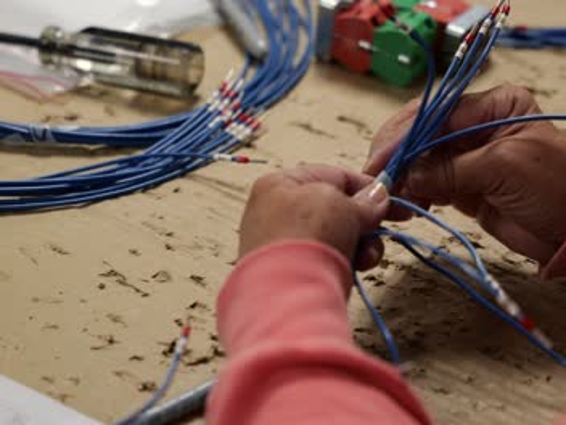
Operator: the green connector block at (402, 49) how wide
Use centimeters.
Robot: approximately 3.6 cm
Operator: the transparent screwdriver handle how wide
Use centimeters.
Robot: approximately 3.1 cm
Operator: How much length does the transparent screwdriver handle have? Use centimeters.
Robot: approximately 9.8 cm
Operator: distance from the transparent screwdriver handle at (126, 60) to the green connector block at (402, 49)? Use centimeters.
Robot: approximately 16.8 cm
